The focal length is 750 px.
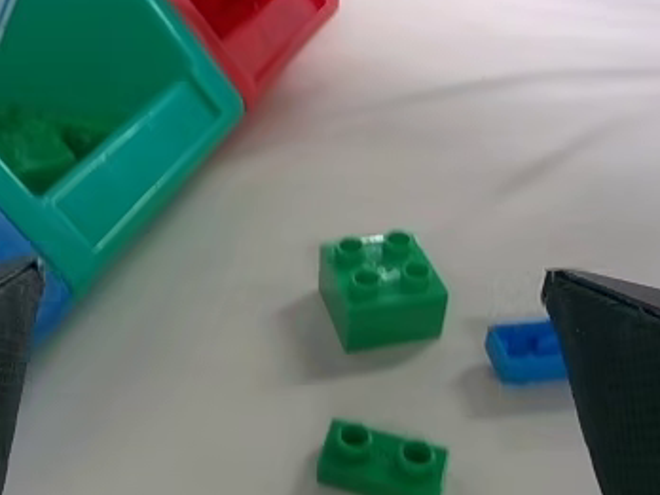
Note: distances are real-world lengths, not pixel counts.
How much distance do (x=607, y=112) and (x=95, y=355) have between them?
25.8 cm

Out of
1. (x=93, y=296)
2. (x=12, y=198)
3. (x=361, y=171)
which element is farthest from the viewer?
(x=361, y=171)

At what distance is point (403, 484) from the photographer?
0.637ft

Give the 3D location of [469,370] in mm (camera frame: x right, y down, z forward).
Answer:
(42, 38, 236)

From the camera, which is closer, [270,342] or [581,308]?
[581,308]

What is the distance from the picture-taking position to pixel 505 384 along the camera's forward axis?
23.2 centimetres

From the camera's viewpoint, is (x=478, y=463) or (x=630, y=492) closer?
(x=630, y=492)

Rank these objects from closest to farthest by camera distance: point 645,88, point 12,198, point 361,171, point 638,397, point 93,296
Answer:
point 638,397 → point 12,198 → point 93,296 → point 361,171 → point 645,88

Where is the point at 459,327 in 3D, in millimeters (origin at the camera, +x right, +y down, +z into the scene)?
(42, 26, 251)

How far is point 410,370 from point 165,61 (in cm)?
15.5

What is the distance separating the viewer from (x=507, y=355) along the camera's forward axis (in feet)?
0.74

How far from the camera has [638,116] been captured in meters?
0.36

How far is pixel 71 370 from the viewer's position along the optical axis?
0.748ft

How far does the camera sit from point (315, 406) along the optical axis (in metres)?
0.22

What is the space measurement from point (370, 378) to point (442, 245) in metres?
0.07

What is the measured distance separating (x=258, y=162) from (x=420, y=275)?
10.9 centimetres

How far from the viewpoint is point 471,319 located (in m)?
0.25

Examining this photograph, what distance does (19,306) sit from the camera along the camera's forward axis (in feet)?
0.29

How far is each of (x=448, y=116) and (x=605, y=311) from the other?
0.27 metres

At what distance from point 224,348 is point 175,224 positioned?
0.07 m

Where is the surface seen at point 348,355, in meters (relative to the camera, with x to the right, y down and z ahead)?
(0.005, 0.034, 0.240)

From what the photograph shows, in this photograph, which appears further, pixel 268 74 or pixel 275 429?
pixel 268 74

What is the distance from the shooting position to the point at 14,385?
0.09m
